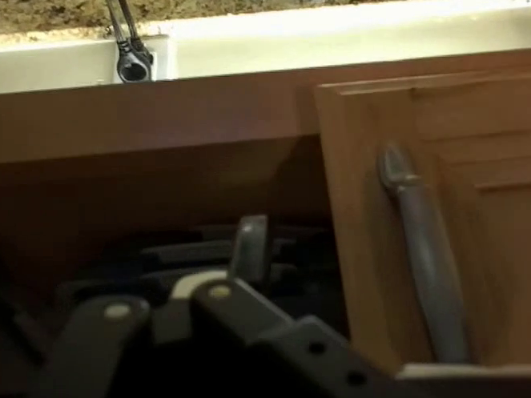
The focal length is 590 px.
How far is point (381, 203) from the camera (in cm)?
21.8
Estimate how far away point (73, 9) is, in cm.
75.1
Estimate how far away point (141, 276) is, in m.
0.30
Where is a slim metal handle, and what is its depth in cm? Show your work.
Pixel: (428, 245)
Edge pixels: (409, 259), (450, 246)
Span in the image = √((450 - 409)² + (259 - 246)²) = 43 px
Physical span ≈ 1.4 cm
Distance = focal length × physical span / span in the image = 590 × 1.4 / 43 = 19.2 cm
